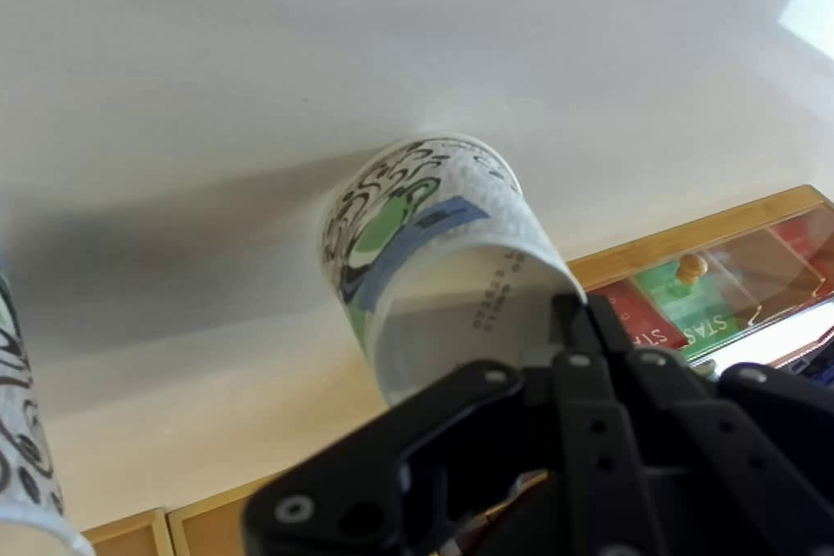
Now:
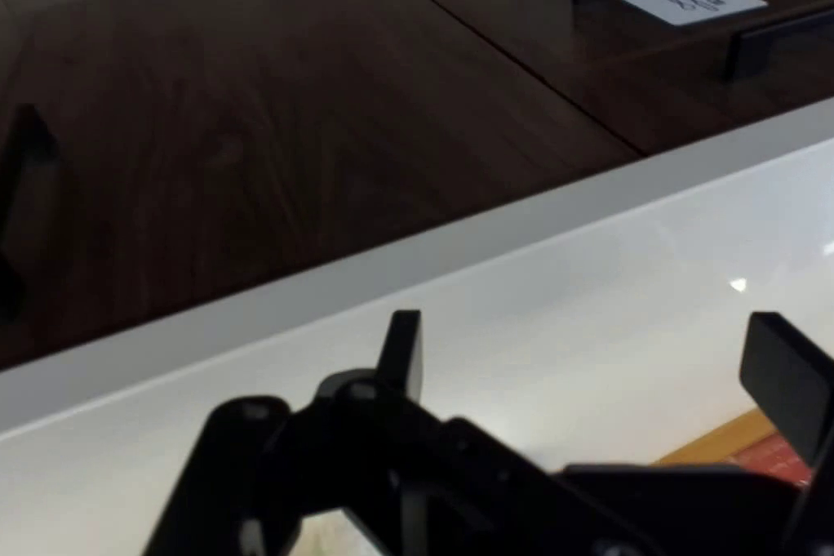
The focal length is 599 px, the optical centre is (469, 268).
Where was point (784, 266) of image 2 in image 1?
[696, 17]
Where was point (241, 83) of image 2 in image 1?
out of view
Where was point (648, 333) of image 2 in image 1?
[503, 44]
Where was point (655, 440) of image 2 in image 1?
hidden
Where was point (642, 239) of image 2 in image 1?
out of view
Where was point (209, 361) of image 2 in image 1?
out of view
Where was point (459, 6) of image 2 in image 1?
out of view
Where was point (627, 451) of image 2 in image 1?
hidden
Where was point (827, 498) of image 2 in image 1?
on the gripper
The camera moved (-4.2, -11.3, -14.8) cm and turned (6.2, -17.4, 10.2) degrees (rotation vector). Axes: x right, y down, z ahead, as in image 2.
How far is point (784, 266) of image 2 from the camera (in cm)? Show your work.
Same point in image 1: (696, 17)
Lens distortion: small
Without the rotation = (696, 17) rotated by (-6.2, 17.4, -10.2) degrees = (868, -2)
Shift in y = -2 - 266 = -268 px
Pixels from centre = -2 - 268 = -270 px
Depth = (focal length * move down - pixels from centre * move ahead) / shift = (599 * (-11.3) - (-270) * (-14.8)) / (-268) = (-6768.7 - 3996) / (-268) = -10764.7 / (-268) = 40.2 cm
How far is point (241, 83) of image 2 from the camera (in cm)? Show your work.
Same point in image 1: out of view, so can't triangulate
Depth ~ 54.3 cm
